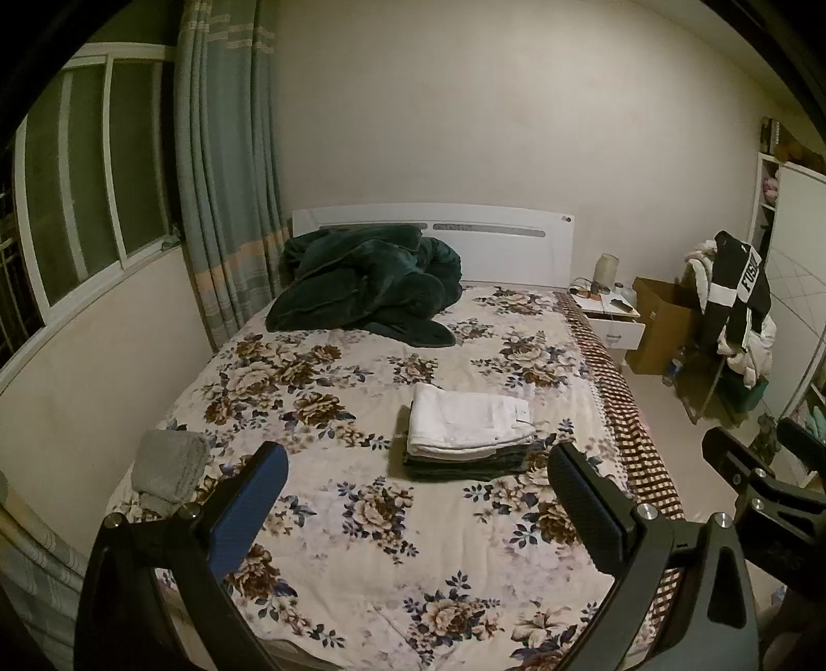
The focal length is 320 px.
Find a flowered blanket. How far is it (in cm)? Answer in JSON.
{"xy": [368, 567], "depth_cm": 58.8}
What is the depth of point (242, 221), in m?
1.445
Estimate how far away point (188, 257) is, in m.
1.176
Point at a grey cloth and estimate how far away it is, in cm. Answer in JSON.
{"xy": [170, 462], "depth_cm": 67.8}
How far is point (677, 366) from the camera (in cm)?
168.6
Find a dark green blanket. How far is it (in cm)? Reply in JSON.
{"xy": [382, 280], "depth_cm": 129.3}
